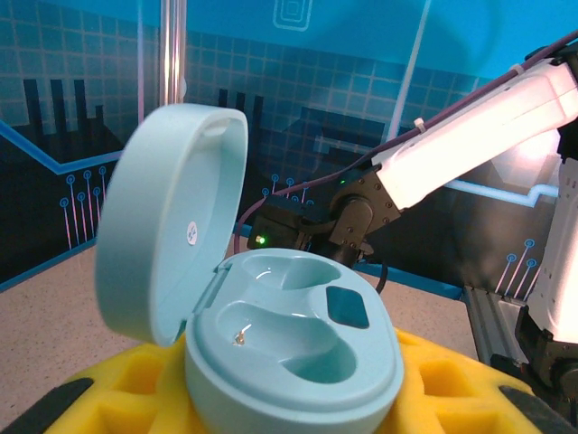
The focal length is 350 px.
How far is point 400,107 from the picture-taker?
0.674m

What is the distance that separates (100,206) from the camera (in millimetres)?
715

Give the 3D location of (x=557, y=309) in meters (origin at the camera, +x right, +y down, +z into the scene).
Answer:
(0.288, 0.100, 0.373)

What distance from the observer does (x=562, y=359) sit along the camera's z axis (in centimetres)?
38.6

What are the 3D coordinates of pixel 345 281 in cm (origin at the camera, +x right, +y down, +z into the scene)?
(1.5, 1.7, 9.2)

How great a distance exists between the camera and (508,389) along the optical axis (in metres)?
0.069

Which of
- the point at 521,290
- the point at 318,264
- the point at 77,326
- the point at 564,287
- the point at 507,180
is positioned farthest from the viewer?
the point at 521,290

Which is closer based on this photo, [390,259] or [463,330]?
[463,330]

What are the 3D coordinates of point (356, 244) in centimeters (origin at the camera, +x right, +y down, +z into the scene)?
(7.0, 2.9, 36.6)

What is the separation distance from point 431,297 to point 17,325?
0.679 m

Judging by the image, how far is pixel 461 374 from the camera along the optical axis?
7.4cm

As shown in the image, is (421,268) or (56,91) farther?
(421,268)

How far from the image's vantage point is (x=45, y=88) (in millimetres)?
544

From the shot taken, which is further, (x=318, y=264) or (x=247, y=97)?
(x=247, y=97)

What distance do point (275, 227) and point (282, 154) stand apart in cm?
41.7

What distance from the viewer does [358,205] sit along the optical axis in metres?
0.347

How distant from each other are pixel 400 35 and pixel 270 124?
30.5 cm

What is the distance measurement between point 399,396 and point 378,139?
685mm

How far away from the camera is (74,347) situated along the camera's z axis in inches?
17.68

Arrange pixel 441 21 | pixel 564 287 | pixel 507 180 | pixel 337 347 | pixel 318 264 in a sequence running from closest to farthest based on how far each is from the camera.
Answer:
1. pixel 337 347
2. pixel 318 264
3. pixel 564 287
4. pixel 441 21
5. pixel 507 180

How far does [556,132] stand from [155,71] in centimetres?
78.9

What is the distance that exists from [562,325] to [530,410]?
0.409 metres

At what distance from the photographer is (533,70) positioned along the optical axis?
1.018ft
